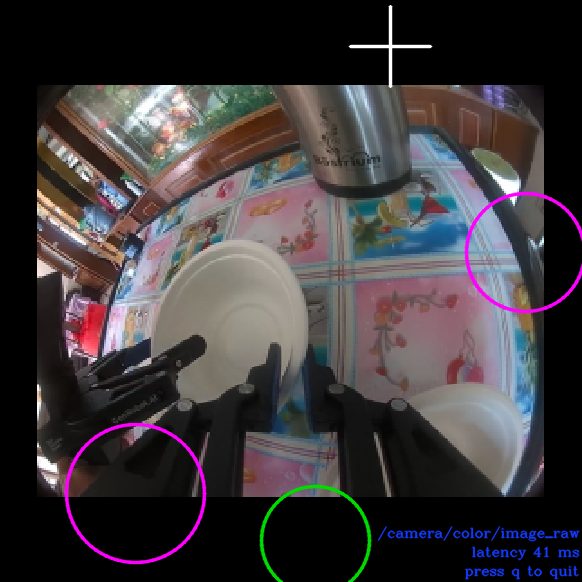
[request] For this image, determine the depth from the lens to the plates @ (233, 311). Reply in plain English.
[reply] Estimated at 186mm.
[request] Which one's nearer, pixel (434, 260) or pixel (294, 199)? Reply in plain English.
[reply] The closer one is pixel (434, 260).
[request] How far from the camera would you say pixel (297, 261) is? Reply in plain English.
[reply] Around 192mm.
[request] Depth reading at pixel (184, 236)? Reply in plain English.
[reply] Roughly 313mm.
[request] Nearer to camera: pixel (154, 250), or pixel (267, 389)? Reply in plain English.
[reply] Pretty sure it's pixel (267, 389).
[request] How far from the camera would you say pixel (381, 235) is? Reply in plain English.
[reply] Close to 167mm.
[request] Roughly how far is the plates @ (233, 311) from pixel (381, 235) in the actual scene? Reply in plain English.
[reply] About 155mm.
